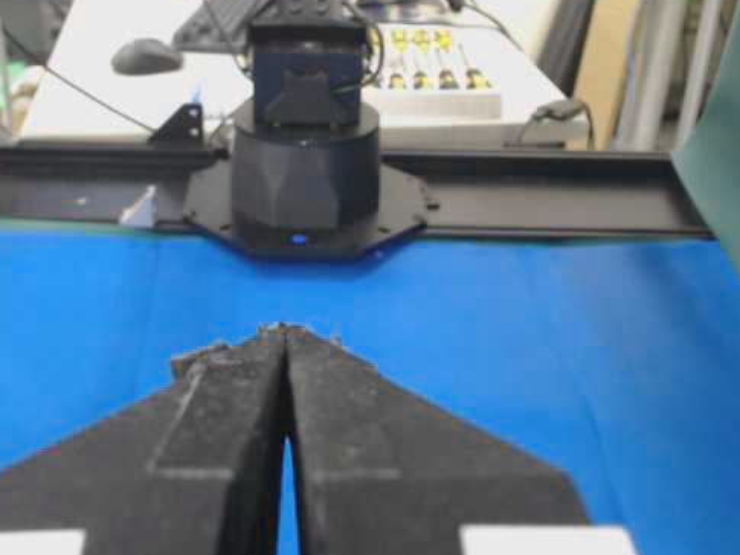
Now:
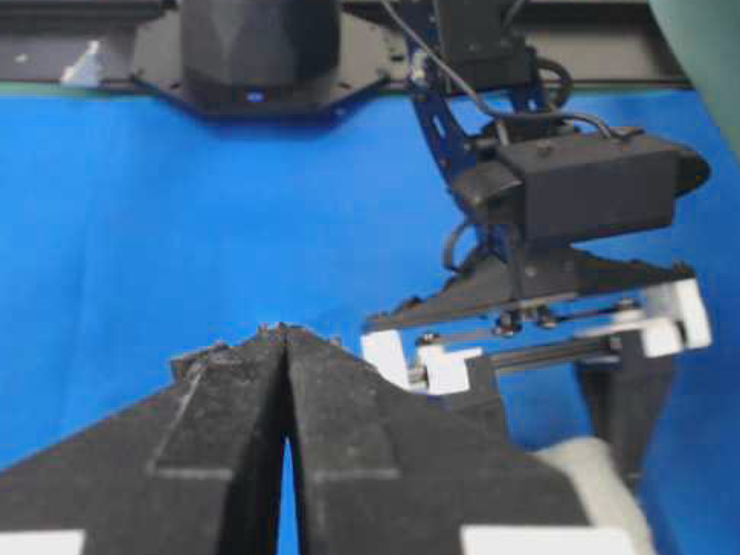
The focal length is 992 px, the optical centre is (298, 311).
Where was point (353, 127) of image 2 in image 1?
[391, 268]
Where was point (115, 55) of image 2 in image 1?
[169, 199]
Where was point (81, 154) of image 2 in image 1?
[135, 288]
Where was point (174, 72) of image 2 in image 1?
[224, 215]
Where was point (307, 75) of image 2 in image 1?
[348, 220]
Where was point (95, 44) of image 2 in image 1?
[151, 189]
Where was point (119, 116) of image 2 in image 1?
[171, 254]
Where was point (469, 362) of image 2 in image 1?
hidden
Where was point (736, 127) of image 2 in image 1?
out of view
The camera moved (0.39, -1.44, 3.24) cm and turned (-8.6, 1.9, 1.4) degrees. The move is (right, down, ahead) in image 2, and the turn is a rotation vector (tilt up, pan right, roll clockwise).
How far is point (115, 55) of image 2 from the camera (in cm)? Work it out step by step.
Same point in image 1: (169, 199)
Lens distortion: small
With the camera's turn undone = (169, 199) rotated by (8.6, -1.9, -1.4) degrees = (126, 47)
Disparity in x = 126 - 115 = 11 px
Pixels from centre = 126 - 298 = -172 px
Depth = (focal length * move right - pixels from centre * move ahead) / disparity = (992 * 0.39 - (-172) * 3.24) / 11 = (386.88 - (-557.28)) / 11 = 944.16 / 11 = 85.8 cm
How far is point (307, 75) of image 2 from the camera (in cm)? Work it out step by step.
Same point in image 1: (348, 220)
Lens distortion: small
With the camera's turn undone = (348, 220) rotated by (8.6, -1.9, -1.4) degrees = (312, 66)
Disparity in y = 66 - 75 = -9 px, too small to triangulate
Depth by eye ≈ 76.2 cm
